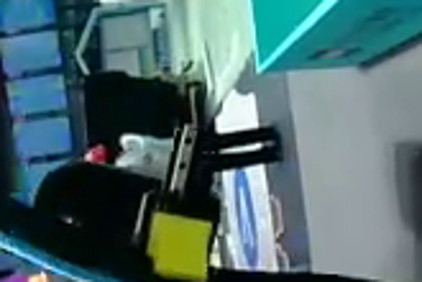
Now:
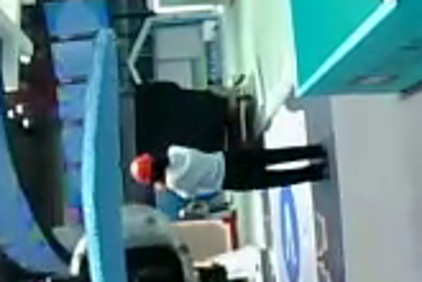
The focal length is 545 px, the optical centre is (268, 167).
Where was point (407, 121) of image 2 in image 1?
[369, 93]
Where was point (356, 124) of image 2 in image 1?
[315, 99]
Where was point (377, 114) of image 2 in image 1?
[337, 88]
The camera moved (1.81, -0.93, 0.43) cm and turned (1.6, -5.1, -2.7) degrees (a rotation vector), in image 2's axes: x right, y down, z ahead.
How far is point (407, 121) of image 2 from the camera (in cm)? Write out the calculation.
In image 1: (369, 93)
Lens distortion: too large to triangulate
Depth ≈ 69.6 cm
